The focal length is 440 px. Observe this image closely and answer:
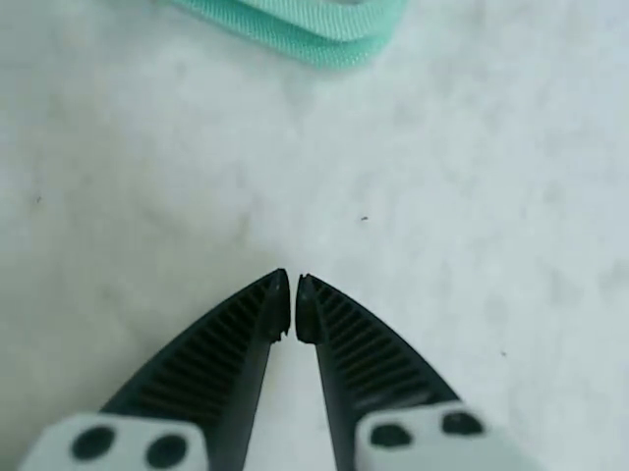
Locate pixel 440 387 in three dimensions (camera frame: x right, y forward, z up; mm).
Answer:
(23, 91, -31)

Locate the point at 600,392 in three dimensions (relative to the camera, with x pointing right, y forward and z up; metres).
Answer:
(0.091, 0.147, -0.052)

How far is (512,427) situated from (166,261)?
0.123 meters

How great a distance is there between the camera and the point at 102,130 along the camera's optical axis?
0.479 ft

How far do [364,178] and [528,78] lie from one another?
0.233 feet

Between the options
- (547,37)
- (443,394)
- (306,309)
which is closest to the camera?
(443,394)

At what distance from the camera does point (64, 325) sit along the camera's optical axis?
0.448 ft

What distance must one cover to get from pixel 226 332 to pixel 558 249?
0.112 m

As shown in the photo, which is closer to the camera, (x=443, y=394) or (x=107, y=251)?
(x=443, y=394)

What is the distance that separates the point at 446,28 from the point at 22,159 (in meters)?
0.151

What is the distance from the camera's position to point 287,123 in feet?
0.496

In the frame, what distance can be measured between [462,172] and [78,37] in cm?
13.8

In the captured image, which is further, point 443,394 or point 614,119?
point 614,119

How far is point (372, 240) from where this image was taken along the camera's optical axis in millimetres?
148

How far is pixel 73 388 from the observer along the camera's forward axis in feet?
0.439

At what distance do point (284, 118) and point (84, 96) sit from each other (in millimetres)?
66

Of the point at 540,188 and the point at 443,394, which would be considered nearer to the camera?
the point at 443,394

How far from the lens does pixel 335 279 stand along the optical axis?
145 millimetres

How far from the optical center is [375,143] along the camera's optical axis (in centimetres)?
15.3

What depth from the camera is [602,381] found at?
14.7 centimetres

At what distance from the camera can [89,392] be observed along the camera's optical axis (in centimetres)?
13.4

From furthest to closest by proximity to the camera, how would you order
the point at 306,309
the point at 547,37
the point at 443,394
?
the point at 547,37 → the point at 306,309 → the point at 443,394

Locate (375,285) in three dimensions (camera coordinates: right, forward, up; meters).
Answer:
(0.017, 0.146, -0.016)
